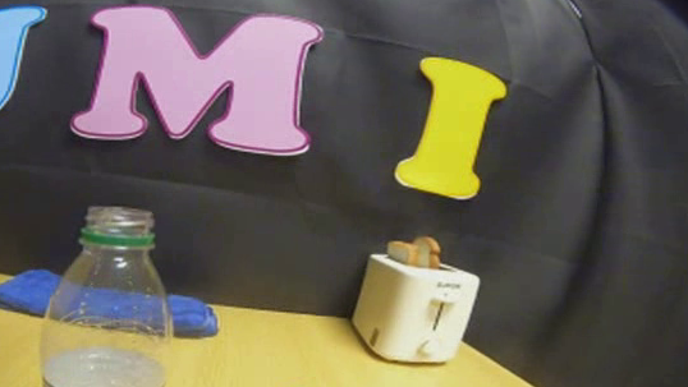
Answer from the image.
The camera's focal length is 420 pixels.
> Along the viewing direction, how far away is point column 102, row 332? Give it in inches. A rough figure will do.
6 inches
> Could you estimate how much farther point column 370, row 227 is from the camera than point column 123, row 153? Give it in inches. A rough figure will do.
6 inches
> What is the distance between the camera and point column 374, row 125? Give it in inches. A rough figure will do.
30 inches
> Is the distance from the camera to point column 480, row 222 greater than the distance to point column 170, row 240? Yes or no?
yes
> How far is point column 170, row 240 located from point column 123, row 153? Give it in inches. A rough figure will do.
7 inches
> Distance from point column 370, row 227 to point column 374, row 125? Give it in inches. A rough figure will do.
8 inches
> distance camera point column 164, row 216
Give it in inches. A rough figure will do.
26 inches
